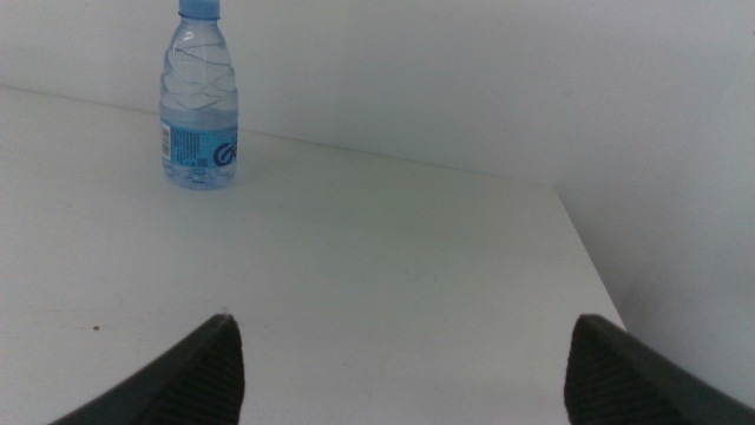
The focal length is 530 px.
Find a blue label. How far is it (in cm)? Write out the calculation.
Pixel: (195, 148)
Edge pixels: (196, 166), (200, 130)
Apparent size = sqrt((200 - 196)^2 + (166 - 130)^2) = 36 px
Actual size: about 3.5 cm
Distance = focal length * actual size / apparent size = 530 * 3.5 / 36 = 51.5 cm
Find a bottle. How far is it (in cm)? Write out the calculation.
Pixel: (197, 82)
Edge pixels: (162, 94), (236, 94)
Apparent size = 236 - 162 = 74 px
Actual size: about 6.2 cm
Distance = focal length * actual size / apparent size = 530 * 6.2 / 74 = 44.4 cm
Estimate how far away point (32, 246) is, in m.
0.378
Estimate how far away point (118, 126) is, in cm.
56.2
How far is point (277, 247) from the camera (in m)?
0.439
